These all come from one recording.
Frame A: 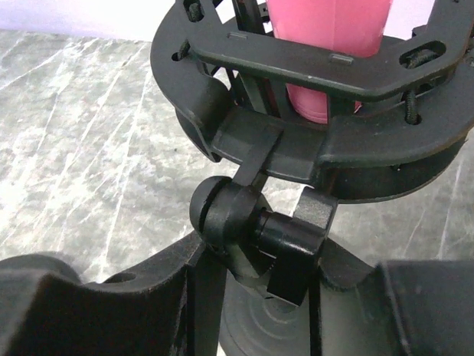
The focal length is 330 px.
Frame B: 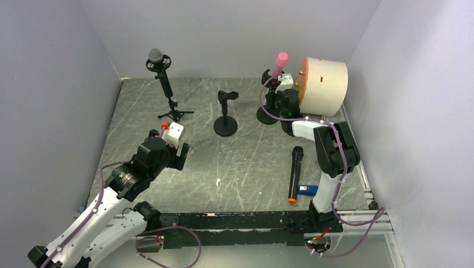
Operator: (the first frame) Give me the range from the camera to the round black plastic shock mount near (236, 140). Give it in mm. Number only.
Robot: 112
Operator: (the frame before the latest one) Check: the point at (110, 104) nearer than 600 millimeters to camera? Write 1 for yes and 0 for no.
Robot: 1
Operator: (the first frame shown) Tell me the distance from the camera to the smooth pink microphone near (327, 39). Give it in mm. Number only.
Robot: 92
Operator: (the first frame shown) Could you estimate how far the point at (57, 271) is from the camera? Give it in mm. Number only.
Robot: 279
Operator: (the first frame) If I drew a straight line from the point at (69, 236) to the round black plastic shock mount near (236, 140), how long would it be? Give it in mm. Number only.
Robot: 251
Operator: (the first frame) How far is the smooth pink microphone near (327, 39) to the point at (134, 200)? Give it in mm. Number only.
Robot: 255
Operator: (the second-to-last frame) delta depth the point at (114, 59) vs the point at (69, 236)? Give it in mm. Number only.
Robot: 94
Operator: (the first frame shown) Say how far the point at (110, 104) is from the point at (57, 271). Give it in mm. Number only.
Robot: 178
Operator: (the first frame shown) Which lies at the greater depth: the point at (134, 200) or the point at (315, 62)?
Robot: point at (134, 200)
